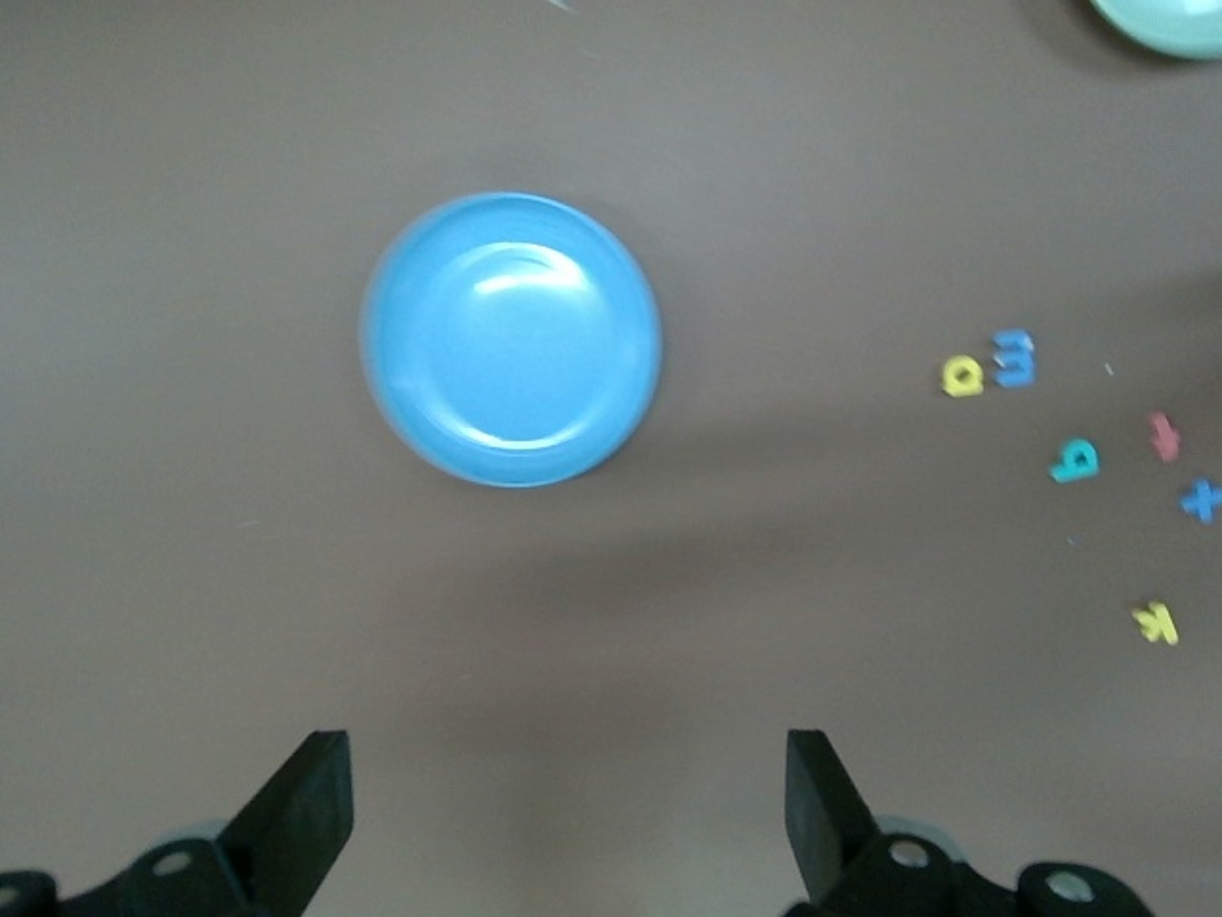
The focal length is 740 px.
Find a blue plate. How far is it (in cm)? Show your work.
Location: (510, 335)
Opposite edges: (363, 340), (659, 340)
Size in the image = 659 - 363 = 296 px
Actual size ≈ 20.2 cm
Distance = focal length * actual size / size in the image = 740 * 20.2 / 296 = 50.5 cm
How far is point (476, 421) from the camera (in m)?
0.529
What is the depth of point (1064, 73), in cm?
48.1
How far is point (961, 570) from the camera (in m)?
0.555
